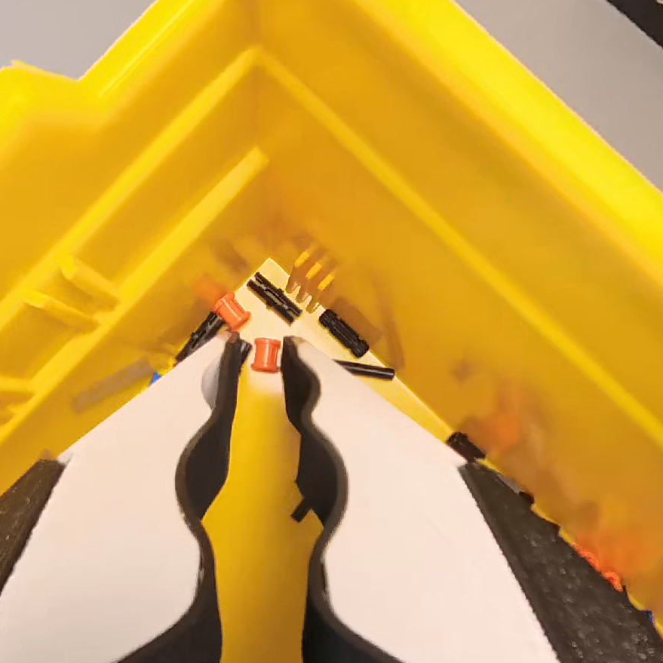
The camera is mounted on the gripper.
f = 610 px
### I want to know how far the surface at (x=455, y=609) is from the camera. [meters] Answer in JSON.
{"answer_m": 0.071}

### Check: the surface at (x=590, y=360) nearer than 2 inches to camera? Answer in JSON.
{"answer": false}

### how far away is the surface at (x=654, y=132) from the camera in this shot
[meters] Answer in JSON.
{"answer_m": 0.182}

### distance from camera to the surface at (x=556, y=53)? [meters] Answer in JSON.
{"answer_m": 0.182}

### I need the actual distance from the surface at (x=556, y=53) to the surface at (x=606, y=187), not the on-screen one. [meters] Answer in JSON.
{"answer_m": 0.131}

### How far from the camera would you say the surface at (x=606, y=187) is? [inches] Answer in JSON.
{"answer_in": 2.7}

